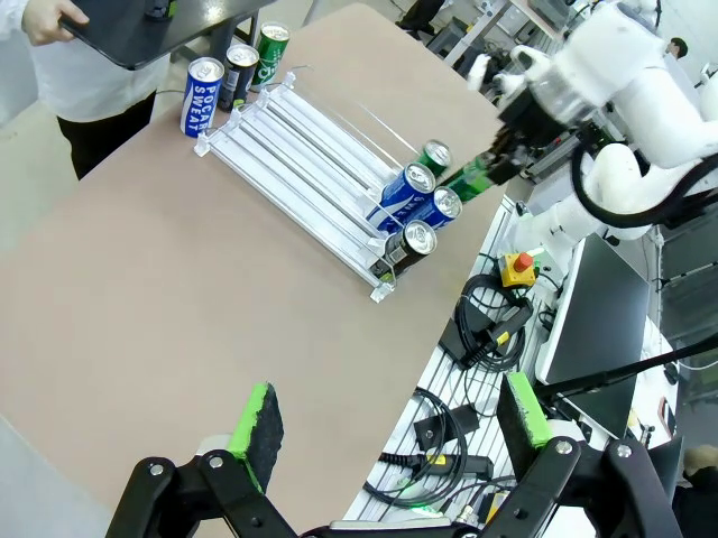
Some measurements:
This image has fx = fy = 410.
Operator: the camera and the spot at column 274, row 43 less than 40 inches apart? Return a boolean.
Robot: True
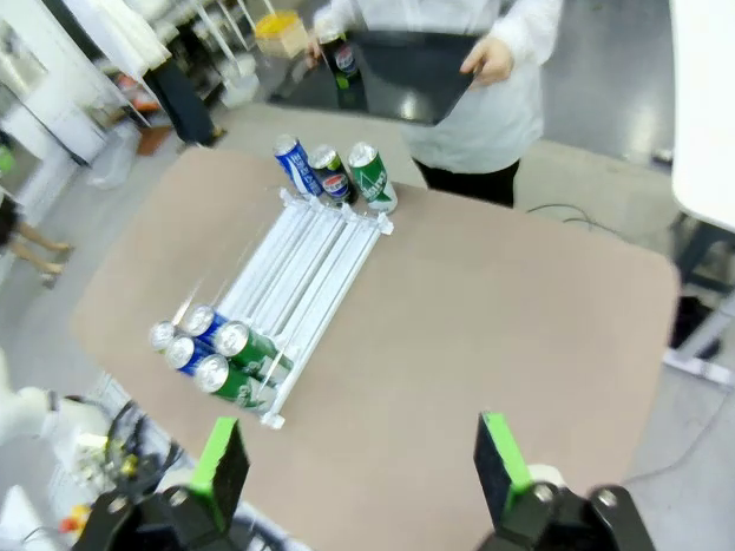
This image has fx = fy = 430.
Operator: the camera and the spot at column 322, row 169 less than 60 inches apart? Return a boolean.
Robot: True
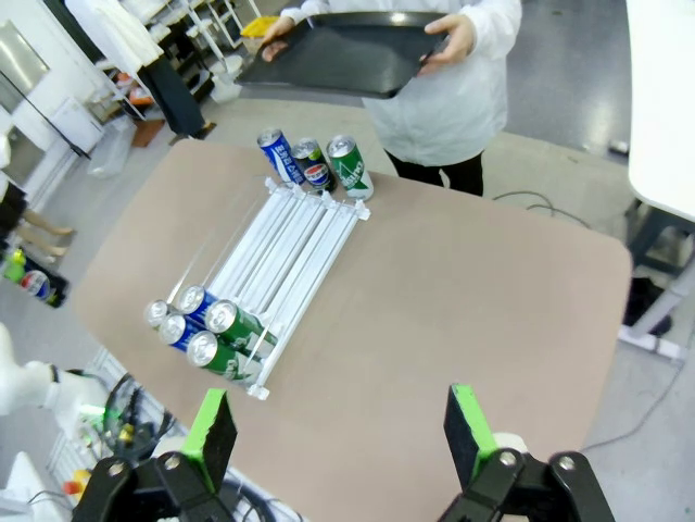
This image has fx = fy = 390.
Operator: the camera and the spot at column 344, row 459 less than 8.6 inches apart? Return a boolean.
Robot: False
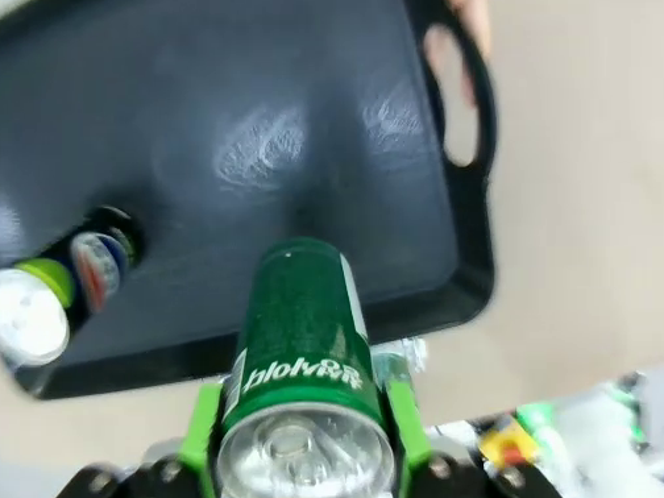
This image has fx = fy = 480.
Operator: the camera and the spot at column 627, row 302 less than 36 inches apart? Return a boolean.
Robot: True
